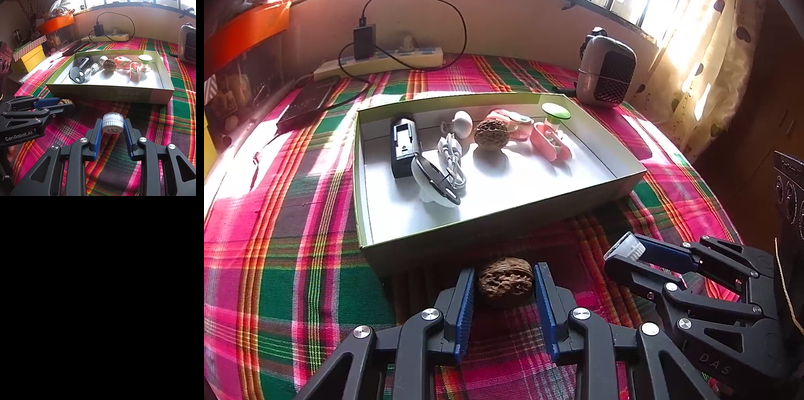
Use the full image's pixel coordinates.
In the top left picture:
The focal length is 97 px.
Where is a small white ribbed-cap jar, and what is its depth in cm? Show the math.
Location: (112, 124)
Edge pixels: (102, 122), (123, 123)
Span in pixels = sqrt((123 - 102)^2 + (123 - 122)^2) = 21 px
True span ≈ 2.5 cm
Distance from the camera = focal length * true span / span in pixels = 97 * 2.5 / 21 = 11.5 cm
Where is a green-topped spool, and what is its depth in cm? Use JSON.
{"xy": [144, 62], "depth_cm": 20.7}
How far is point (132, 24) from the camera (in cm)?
41.8
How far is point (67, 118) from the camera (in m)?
0.154
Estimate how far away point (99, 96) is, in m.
0.167
